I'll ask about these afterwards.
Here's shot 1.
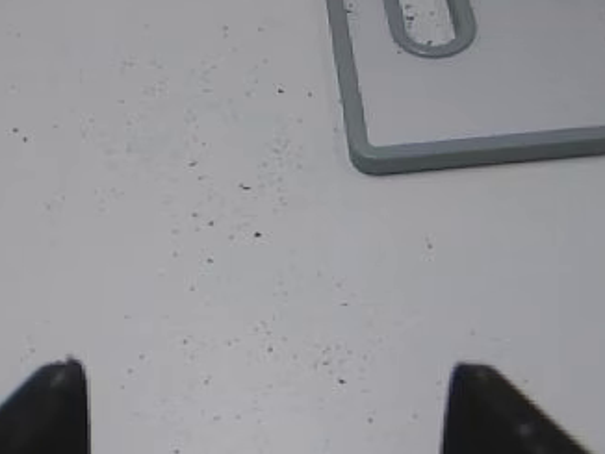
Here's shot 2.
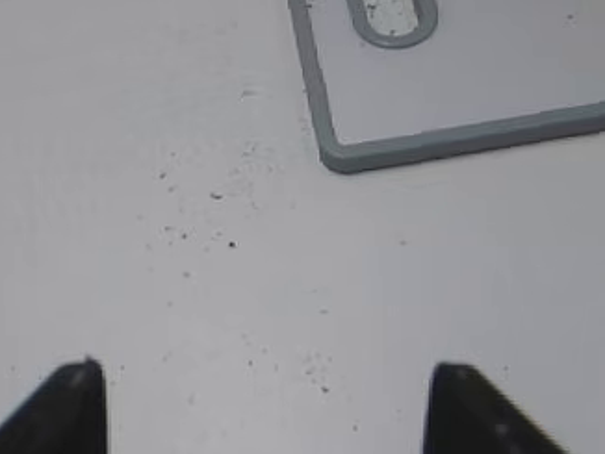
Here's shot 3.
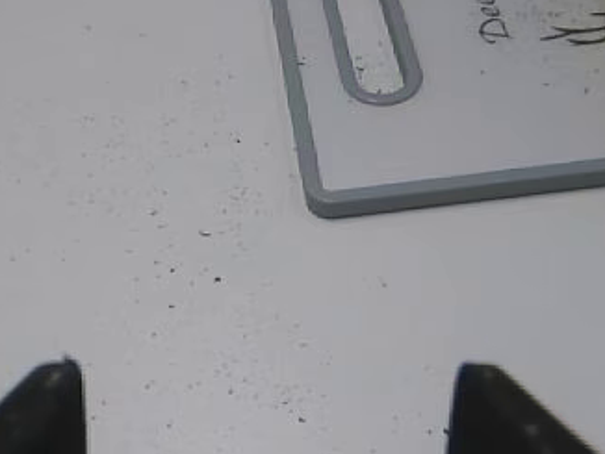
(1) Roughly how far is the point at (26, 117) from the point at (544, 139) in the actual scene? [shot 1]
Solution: around 0.239 meters
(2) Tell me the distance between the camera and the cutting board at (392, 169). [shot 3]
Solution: around 0.422 meters
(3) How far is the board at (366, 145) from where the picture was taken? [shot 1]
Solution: around 0.405 meters
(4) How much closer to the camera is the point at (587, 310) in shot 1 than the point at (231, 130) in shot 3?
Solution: 0.082 meters
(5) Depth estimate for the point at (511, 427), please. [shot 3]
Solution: around 0.100 meters
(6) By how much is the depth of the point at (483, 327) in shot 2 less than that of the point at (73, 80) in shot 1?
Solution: 0.075 meters
